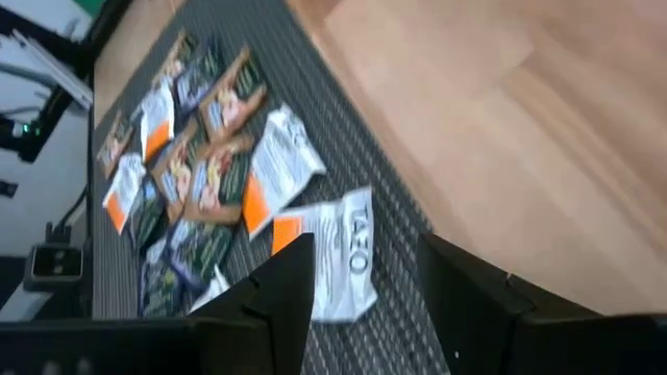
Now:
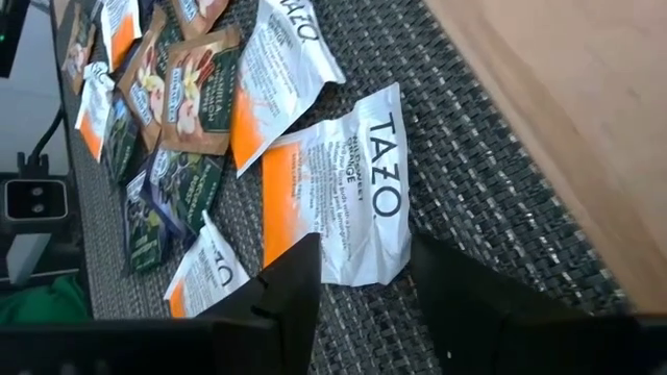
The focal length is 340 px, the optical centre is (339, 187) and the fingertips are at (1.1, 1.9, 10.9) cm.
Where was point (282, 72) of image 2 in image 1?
[284, 166]
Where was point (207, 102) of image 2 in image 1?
[226, 186]
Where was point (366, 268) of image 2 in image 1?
[341, 308]
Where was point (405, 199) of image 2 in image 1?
[370, 262]
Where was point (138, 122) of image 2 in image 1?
[164, 200]
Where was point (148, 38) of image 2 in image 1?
[180, 139]
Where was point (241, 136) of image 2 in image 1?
[251, 210]
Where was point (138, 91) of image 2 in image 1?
[167, 176]
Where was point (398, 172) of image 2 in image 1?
[367, 243]
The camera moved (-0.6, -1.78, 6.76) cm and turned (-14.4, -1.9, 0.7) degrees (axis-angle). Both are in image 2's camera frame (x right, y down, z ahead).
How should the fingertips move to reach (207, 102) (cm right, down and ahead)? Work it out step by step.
In image 1: (226, 186)
Lens distortion: small
With the camera's turn undone = (226, 186) rotated by (14.4, 1.9, -0.7) degrees = (234, 100)
Shift in x = 234 - 207 = 27 px
Pixels from centre = 234 - 339 = -105 px
Depth = (focal length × move right - pixels from centre × move ahead) / shift = (340 × (-0.6) - (-105) × 6.76) / 27 = (-204 - (-709.8)) / 27 = 505.8 / 27 = 18.7 cm
Right of the camera = (x - centre x) × depth / focal length = (207 - 339) × 18.7 / 340 = -7.3 cm
Down from the camera = (y - centre y) × depth / focal length = (102 - 187) × 18.7 / 340 = -4.7 cm
From the fingertips = (right, down, depth) - fingertips = (-7.3, -4.7, 18.7) - (1.1, 1.9, 10.9) = (-8.4, -6.6, 7.8) cm
Would closing now pinch that exact spot? no
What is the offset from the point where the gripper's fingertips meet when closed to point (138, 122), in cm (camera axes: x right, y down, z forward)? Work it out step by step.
In image 1: (164, 200)
Lens distortion: small
With the camera's turn undone = (164, 200) rotated by (14.4, 1.9, -0.7) degrees = (174, 116)
Shift in x = 174 - 138 = 36 px
Pixels from centre = 174 - 339 = -165 px
Depth = (focal length × move right - pixels from centre × move ahead) / shift = (340 × (-0.6) - (-165) × 6.76) / 36 = (-204 - (-1115.4)) / 36 = 911.4 / 36 = 25.3 cm
Right of the camera ≈ -15.2 cm
Down from the camera ≈ -5.0 cm
From the fingertips = (right, down, depth) - fingertips = (-15.2, -5.0, 25.3) - (1.1, 1.9, 10.9) = (-16.3, -6.9, 14.4) cm
Would closing now pinch that exact spot? no
